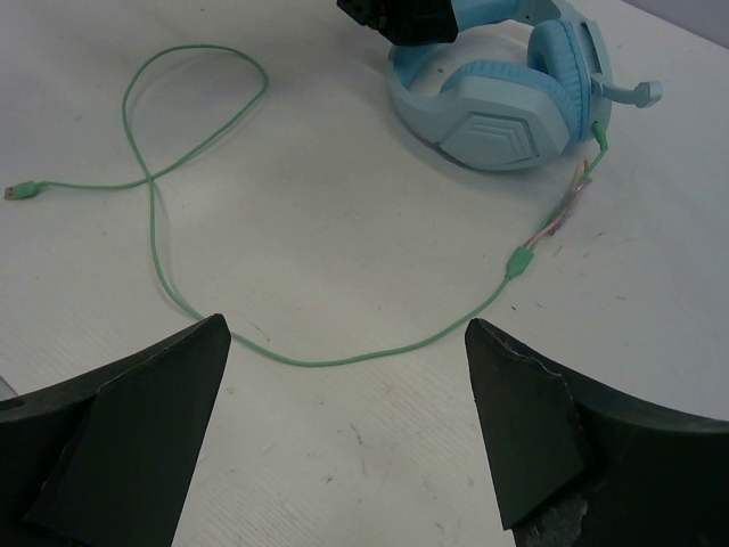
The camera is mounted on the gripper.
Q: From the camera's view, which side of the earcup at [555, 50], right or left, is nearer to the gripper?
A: left
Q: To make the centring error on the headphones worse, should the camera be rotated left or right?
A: left
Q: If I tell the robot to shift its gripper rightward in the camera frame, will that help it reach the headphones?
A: yes
